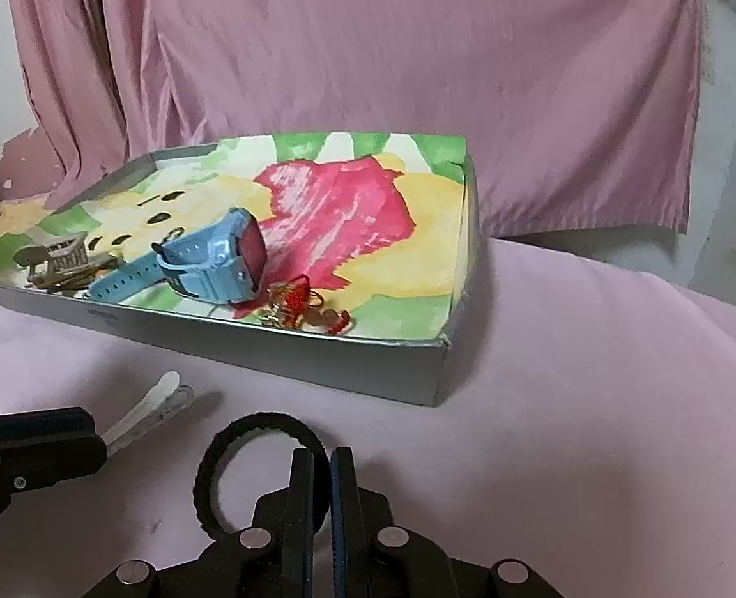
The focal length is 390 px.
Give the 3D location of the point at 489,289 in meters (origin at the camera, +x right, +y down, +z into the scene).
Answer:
(0.070, -0.007, 0.221)

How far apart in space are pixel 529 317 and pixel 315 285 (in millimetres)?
119

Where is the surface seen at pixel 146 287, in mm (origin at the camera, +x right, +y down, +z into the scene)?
(-137, -11, 218)

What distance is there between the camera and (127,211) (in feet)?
1.059

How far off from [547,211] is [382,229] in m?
0.802

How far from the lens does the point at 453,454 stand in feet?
0.458

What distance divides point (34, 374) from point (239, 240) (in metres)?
0.149

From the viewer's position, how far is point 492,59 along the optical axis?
2.477 feet

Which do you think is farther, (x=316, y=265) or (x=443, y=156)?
(x=443, y=156)

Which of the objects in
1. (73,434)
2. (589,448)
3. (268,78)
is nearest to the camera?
(73,434)

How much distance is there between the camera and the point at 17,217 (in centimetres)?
128.1

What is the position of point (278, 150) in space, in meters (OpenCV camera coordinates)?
(-0.080, -0.144, 0.350)

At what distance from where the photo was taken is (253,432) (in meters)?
0.145

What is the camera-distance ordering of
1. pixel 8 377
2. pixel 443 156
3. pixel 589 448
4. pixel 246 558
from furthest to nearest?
pixel 443 156
pixel 8 377
pixel 589 448
pixel 246 558

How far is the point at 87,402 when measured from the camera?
152mm

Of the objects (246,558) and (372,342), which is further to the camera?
(372,342)

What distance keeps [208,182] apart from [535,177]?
77.6cm

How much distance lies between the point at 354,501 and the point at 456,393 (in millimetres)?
88

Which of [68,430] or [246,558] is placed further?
[68,430]

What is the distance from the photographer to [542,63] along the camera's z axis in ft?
2.395

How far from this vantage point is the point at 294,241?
0.838 ft

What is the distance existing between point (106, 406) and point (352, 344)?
4.86 inches

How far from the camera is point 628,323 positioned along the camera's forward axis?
0.201m
